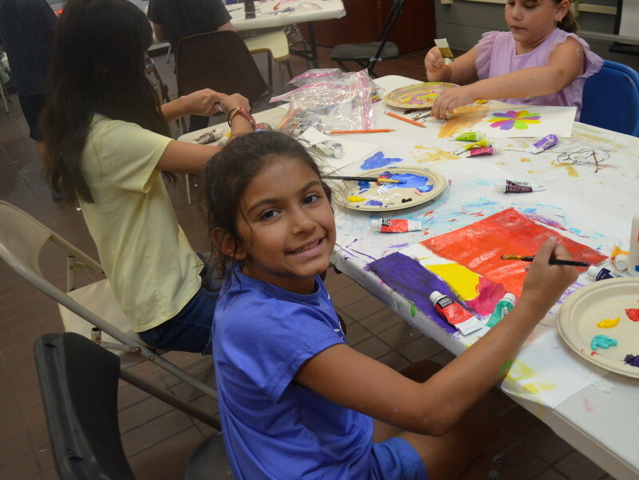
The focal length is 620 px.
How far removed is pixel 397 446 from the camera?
3.84 feet

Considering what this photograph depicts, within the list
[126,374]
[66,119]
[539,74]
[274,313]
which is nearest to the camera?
[274,313]

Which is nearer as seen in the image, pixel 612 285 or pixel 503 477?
pixel 612 285

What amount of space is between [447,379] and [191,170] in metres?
0.98

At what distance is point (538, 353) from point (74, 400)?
756 mm

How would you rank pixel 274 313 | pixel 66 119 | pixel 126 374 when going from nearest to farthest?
pixel 274 313, pixel 126 374, pixel 66 119

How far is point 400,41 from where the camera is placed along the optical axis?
6.55m

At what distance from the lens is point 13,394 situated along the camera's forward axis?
2.58 meters

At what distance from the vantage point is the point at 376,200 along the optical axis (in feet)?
5.33

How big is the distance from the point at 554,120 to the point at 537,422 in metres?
0.99

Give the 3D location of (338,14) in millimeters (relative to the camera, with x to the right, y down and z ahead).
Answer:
(144, -1652, 4604)

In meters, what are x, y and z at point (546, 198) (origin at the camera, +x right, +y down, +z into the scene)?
(0.56, -0.10, 1.51)

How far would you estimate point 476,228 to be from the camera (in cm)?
142

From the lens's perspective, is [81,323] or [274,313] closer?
[274,313]

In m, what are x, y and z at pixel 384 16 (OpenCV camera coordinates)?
(0.70, -2.36, 6.59)

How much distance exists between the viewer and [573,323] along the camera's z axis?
3.46ft

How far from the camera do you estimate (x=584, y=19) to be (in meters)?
4.88

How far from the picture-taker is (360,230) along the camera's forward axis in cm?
153

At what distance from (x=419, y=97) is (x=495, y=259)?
1192mm

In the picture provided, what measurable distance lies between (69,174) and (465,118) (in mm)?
1266

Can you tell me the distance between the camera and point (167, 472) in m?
2.08

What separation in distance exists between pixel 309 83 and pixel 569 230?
154 cm
